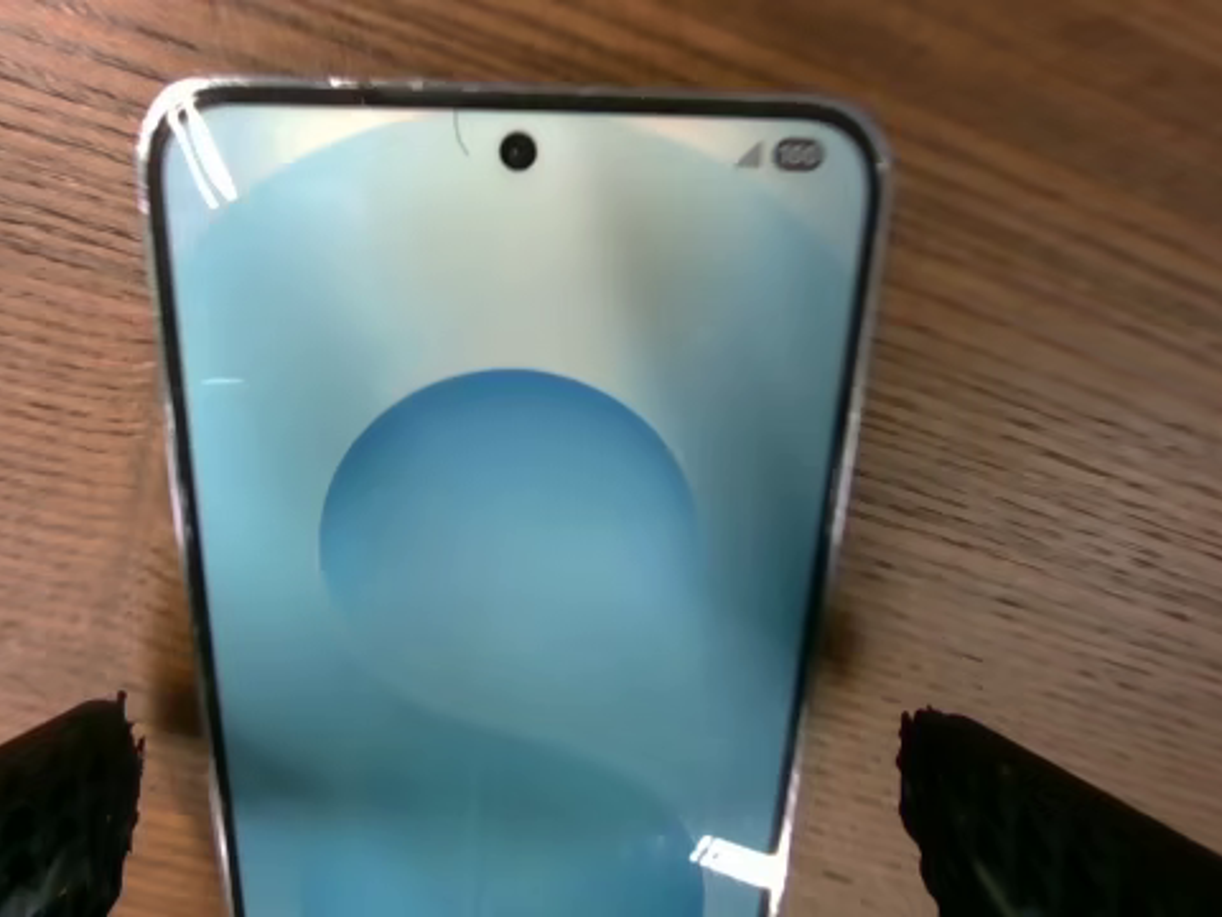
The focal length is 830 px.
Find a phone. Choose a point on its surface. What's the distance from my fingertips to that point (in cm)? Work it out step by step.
Where the fingertips would meet: pixel (528, 752), depth ≈ 9.5 cm
Phone: pixel (515, 296), depth ≈ 8.5 cm
Ahead = object depth - fingertip depth = 8.5 - 9.5 = -1.0 cm
Right of the fingertips ≈ -0.1 cm
Down from the fingertips ≈ -5.1 cm
Total distance = √(ahead² + right² + down²) = √((-1.0)² + (-0.1)² + (-5.1)²) = 5.2 cm
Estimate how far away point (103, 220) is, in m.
0.088
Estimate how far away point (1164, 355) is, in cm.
9.7
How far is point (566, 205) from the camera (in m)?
0.082
